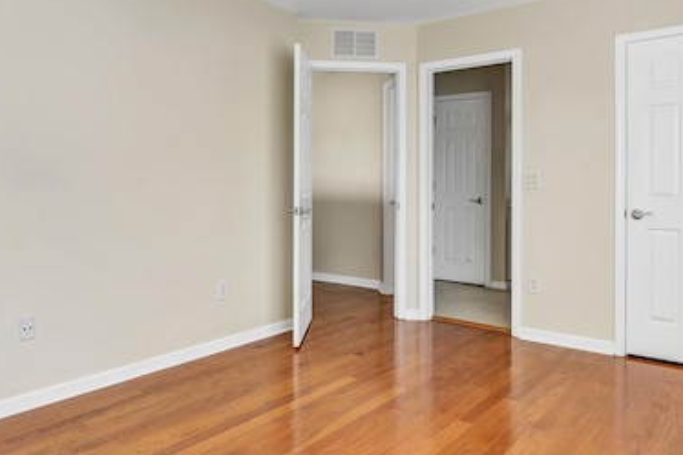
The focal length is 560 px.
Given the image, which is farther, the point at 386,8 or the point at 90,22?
the point at 386,8

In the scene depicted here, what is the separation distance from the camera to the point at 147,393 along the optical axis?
121 inches

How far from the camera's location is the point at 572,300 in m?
3.90

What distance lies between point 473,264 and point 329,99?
2351mm

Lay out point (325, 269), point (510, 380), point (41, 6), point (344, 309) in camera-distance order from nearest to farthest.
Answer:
1. point (41, 6)
2. point (510, 380)
3. point (344, 309)
4. point (325, 269)

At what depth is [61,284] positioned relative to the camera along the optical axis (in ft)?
9.62

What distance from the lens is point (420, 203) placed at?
4560mm

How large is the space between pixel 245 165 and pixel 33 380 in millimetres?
1837

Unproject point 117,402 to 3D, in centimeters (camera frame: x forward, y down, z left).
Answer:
(294, 89, 115)

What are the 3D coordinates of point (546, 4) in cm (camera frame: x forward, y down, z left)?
(385, -158, -145)

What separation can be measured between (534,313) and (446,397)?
1383 mm

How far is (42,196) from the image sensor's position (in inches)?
111

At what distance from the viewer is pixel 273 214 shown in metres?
4.21

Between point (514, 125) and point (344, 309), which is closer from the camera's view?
point (514, 125)

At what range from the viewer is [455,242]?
622cm

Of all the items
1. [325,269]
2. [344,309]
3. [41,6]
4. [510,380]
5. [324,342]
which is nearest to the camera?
[41,6]

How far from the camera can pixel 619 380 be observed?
3.27 m

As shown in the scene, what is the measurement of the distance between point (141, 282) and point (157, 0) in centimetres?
169

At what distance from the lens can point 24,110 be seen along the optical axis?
2.73 m

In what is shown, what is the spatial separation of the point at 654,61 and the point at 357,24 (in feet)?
7.14

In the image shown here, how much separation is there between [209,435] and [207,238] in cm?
146

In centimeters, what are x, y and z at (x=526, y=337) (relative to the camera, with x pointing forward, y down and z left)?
(409, 78, -133)

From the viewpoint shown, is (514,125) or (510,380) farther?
(514,125)
